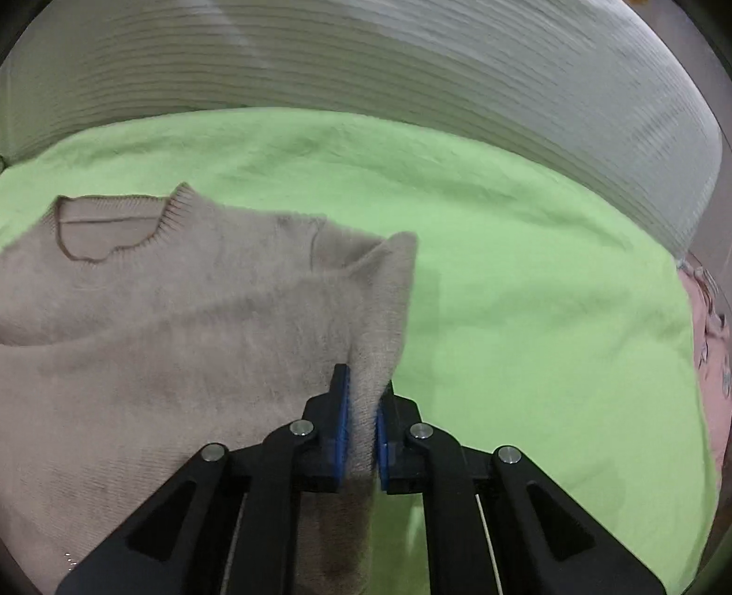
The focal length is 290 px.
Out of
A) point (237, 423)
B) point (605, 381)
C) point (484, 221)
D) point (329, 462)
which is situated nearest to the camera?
point (329, 462)

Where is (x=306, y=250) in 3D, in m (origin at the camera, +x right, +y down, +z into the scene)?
(-0.030, -0.024, 0.145)

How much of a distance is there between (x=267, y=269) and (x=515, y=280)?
0.471ft

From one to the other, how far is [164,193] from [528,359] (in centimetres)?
27.0

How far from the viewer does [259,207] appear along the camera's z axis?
17.2cm

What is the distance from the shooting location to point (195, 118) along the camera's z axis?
0.196 m

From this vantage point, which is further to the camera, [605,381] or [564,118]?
[564,118]

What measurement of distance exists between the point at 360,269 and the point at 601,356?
0.553ft

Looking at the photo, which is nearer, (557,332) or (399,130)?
(557,332)

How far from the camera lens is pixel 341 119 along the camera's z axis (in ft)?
0.686

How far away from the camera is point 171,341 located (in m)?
0.111

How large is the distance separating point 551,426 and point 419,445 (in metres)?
0.101

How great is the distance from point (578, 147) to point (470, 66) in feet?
0.488

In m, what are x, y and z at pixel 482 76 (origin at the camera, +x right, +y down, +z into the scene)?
(0.102, -0.194, 0.183)

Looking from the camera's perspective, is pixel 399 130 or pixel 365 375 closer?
pixel 365 375

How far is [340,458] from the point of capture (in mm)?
69

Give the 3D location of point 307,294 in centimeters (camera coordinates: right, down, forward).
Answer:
(-2.6, -0.1, 12.9)

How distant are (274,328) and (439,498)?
0.095m

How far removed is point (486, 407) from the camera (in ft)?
0.409

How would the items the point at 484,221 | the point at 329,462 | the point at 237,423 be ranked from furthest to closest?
1. the point at 484,221
2. the point at 237,423
3. the point at 329,462

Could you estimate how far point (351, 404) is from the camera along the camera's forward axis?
96mm

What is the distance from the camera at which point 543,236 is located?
0.192m

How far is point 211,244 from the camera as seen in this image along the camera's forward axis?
14.3 centimetres
